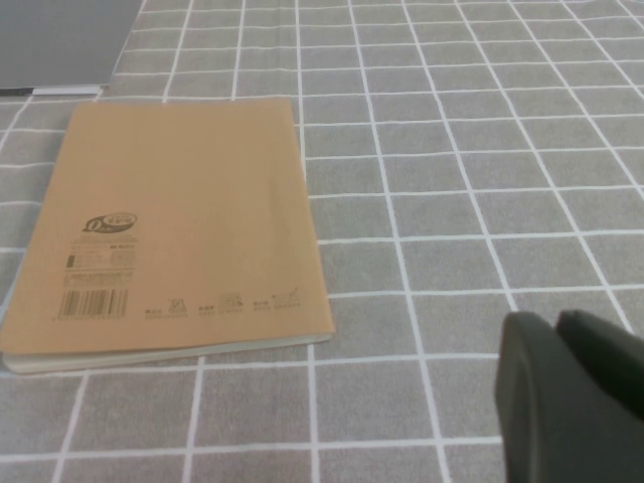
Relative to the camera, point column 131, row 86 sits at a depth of 47.0 centimeters.
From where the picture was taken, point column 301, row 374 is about 27.1 centimeters away.
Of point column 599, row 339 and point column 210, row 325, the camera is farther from point column 210, row 325.
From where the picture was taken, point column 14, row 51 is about 49.3 centimeters away.
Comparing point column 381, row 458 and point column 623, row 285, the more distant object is point column 623, row 285.
